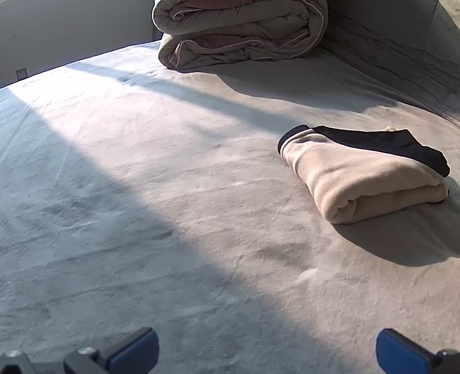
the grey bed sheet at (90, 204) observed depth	45 cm
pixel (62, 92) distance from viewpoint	93 cm
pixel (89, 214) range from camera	43 cm
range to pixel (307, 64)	88 cm
